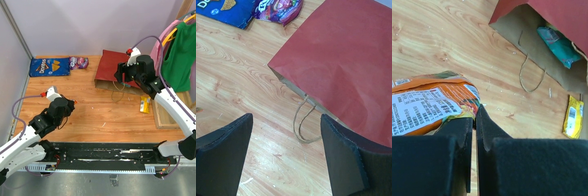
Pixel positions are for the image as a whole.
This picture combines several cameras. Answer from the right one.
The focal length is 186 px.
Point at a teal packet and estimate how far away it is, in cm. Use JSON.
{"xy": [554, 44], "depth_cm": 48.4}
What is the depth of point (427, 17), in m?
0.33
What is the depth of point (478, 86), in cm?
37.3
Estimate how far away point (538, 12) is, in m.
0.32
